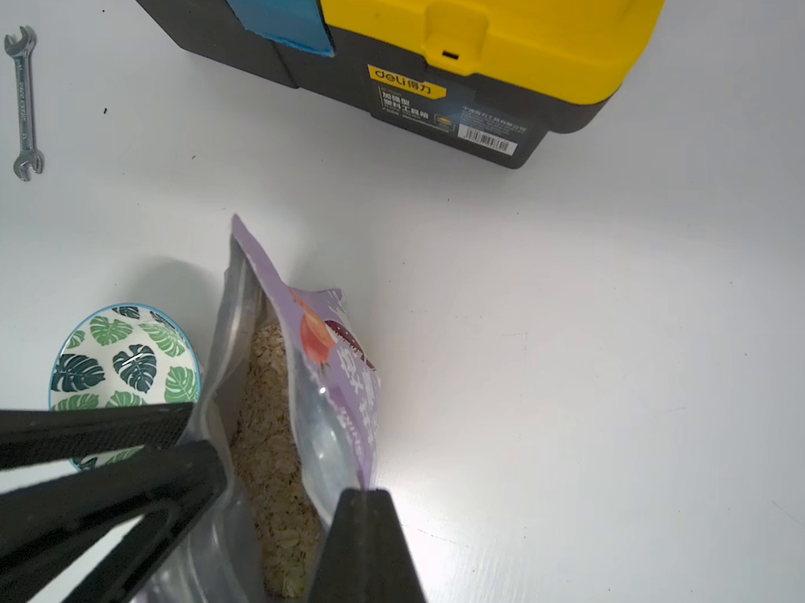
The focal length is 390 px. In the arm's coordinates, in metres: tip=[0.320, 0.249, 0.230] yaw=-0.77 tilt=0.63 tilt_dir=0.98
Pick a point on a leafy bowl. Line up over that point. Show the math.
Leafy bowl: at (117, 359)
Going straight down, the gripper lands at: (401, 400)
Error right in the image ≈ -0.236 m
Error up in the image ≈ 0.028 m
Image right, in the arm's axes = (cos(yaw), sin(yaw)) = (cos(-0.77), sin(-0.77)) = (0.718, -0.696)
Image up, in the arm's axes = (-sin(yaw), cos(yaw)) = (0.696, 0.718)
Move = error right × image right + error up × image up = -0.236 × (0.718, -0.696) + 0.028 × (0.696, 0.718) = (-0.150, 0.184) m
Goal = tip + move = (0.320, 0.249) + (-0.150, 0.184) = (0.170, 0.433) m
Distance to move = √((-0.150)² + 0.184²) = 0.237 m
Lined up before the move (within 0.02 m)? 0.237 ≥ 0.02, so no
